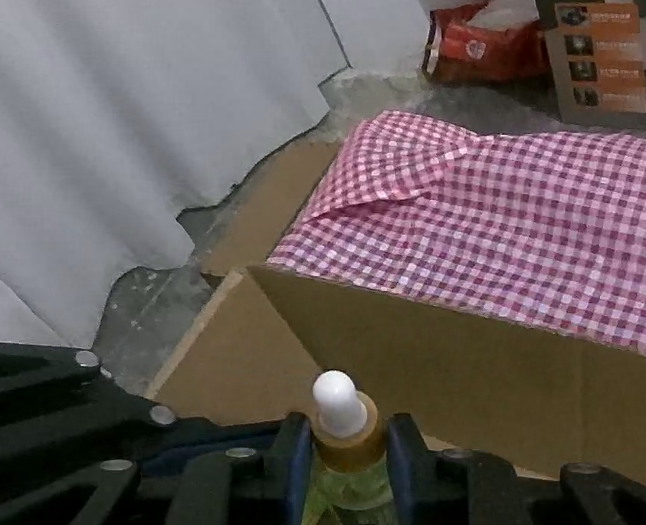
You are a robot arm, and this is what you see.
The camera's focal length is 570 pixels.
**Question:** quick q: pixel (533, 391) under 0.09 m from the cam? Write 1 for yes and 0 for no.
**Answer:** 0

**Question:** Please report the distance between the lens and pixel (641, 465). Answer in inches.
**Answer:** 6.7

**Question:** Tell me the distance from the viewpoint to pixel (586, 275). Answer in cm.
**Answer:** 28.7

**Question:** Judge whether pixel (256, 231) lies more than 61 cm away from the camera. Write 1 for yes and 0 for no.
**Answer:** 1

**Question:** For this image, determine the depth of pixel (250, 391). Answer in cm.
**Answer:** 22.7

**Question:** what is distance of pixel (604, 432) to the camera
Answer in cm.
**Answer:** 17.2

